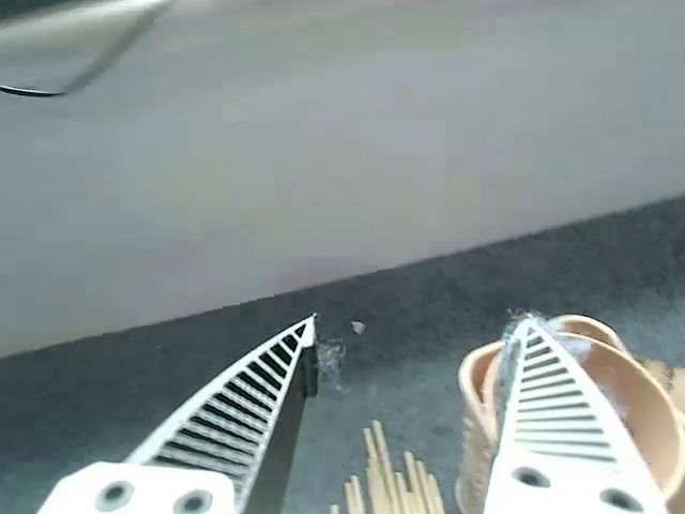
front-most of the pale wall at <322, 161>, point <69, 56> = Point <69, 56>
